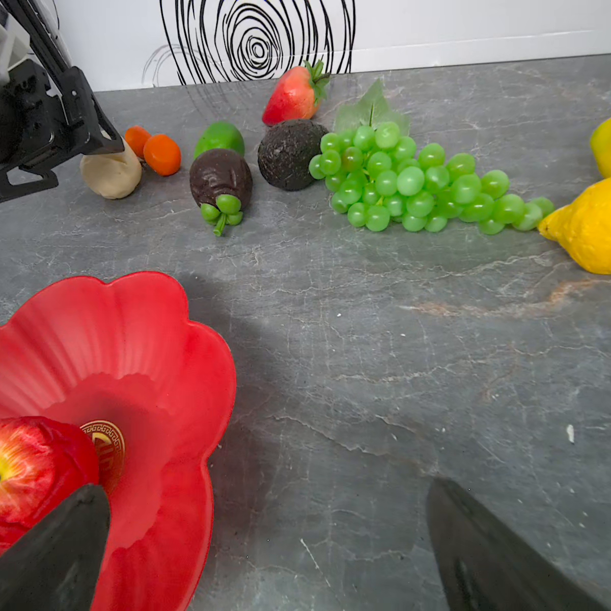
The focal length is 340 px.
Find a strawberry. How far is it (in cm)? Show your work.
Pixel: (299, 94)
Edges: (277, 84), (319, 104)
Size in the image = √((319 - 277)² + (104 - 84)²) = 47 px
Physical size ≈ 5.2 cm
Distance from the camera = focal length × physical size / size in the image = 340 × 5.2 / 47 = 37.6 cm
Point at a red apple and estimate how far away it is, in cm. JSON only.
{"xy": [24, 463], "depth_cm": 18.3}
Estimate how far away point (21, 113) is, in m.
0.274
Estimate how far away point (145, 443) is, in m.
0.239
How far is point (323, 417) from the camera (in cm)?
22.1
